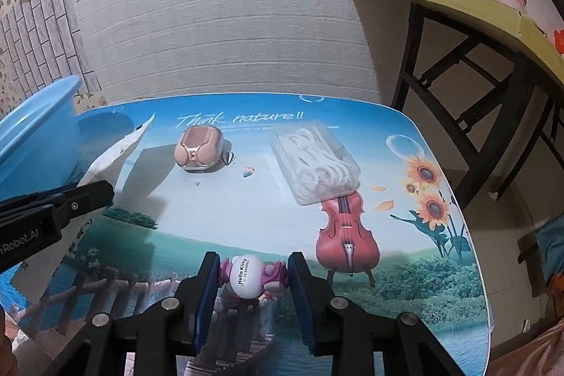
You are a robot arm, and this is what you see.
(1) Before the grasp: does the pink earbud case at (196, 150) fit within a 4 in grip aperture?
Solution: Yes
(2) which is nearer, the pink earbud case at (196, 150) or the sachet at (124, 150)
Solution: The sachet
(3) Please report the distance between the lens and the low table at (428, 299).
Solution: 11.8 cm
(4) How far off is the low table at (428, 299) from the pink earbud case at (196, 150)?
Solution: 21.3 cm
